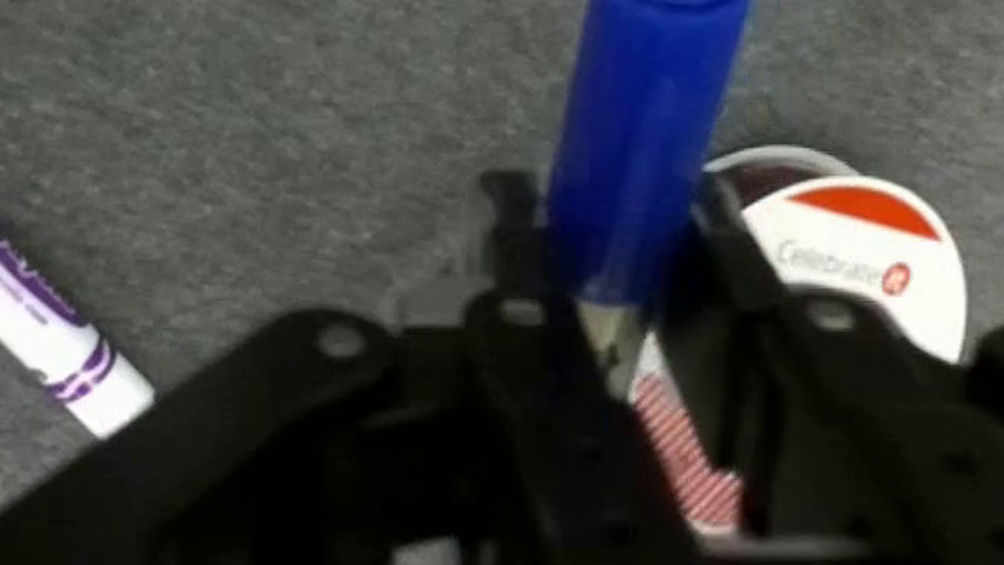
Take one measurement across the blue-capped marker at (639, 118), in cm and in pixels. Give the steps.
Real size ≈ 1.6 cm
Edge pixels: (568, 103), (710, 133)
Size in pixels = √((710 - 568)² + (133 - 103)²) = 145 px
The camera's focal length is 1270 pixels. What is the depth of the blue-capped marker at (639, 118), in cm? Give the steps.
Distance from the camera = focal length × real size / size in pixels = 1270 × 1.6 / 145 = 14.0 cm
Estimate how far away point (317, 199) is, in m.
0.289
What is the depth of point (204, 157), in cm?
27.6
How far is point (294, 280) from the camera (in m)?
0.293
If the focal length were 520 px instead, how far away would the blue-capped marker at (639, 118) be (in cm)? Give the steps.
Distance from the camera = focal length × real size / size in pixels = 520 × 1.6 / 145 = 5.7 cm
